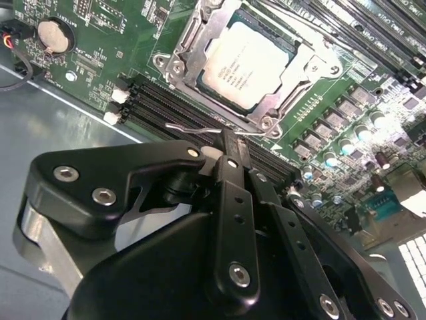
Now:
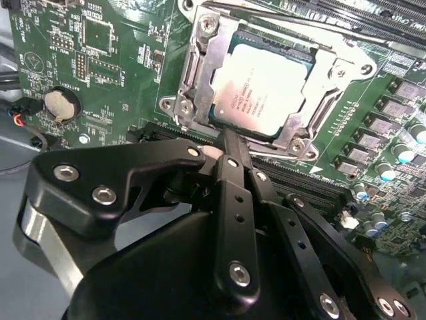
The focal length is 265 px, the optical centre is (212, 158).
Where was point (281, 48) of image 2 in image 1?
[272, 34]
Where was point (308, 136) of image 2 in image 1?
[277, 116]
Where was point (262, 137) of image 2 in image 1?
[238, 110]
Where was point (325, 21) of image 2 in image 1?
[312, 21]
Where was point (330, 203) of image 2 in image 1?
[281, 178]
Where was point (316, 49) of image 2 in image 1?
[300, 43]
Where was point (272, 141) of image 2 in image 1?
[246, 114]
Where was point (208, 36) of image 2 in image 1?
[213, 7]
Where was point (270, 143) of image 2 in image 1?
[244, 116]
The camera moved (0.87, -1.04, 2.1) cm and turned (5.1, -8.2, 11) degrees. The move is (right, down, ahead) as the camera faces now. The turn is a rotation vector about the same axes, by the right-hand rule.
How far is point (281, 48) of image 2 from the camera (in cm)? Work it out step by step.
In image 1: (272, 34)
Lens distortion: small
Without the rotation = (272, 34) rotated by (-5.1, 8.2, -11) degrees = (287, 45)
Shift in x = 287 - 281 = 6 px, too small to triangulate
Depth by eye ≈ 13.0 cm
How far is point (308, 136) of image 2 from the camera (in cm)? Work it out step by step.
In image 1: (277, 116)
Lens distortion: small
Without the rotation = (277, 116) rotated by (-5.1, 8.2, -11) degrees = (310, 123)
Shift in y = 123 - 136 = -13 px
Pixels from centre = 123 - 158 = -35 px
Depth = (focal length · move down - pixels from centre · move ahead) / shift = (265 · (-1.04) - (-35) · 2.1) / (-13) = (-275.6 - (-73.5)) / (-13) = -202.1 / (-13) = 15.5 cm
